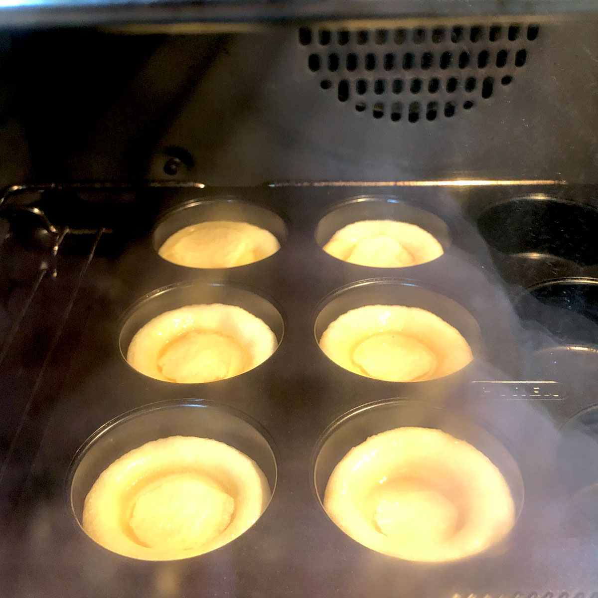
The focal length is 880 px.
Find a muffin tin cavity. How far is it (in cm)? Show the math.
Pixel: (409, 417)
Edges: (323, 433), (508, 449)
Span in pixels = √((508 - 323)² + (449 - 433)²) = 186 px
Actual span ≈ 6.4 cm
Distance = focal length × actual span / span in pixels = 880 × 6.4 / 186 = 30.3 cm
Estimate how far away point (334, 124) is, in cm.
36.4
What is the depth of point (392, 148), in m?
0.373
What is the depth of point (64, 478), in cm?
28.2
